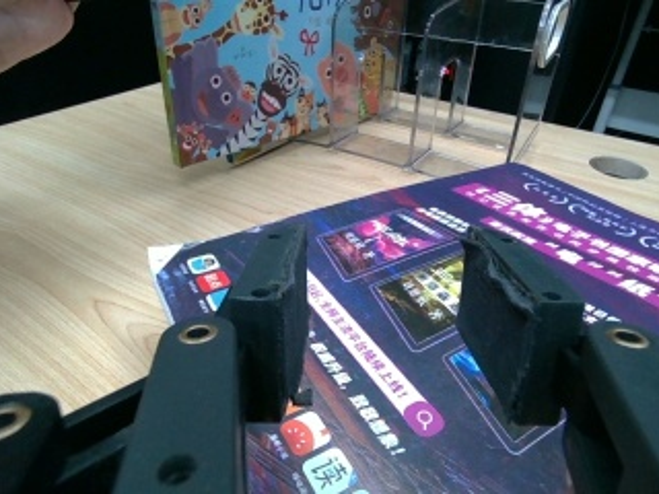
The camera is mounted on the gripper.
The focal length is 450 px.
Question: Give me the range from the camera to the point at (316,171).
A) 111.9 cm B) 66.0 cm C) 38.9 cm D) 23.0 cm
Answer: C)

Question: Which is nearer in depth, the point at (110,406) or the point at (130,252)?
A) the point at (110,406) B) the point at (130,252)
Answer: A)

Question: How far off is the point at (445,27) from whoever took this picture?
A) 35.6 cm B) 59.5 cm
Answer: A)

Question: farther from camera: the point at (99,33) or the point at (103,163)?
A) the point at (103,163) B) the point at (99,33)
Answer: B)

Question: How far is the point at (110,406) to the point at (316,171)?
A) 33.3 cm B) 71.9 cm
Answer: A)

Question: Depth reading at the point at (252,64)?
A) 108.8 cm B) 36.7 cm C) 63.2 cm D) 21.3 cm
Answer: B)

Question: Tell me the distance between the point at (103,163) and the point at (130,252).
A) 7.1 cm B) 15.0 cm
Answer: B)

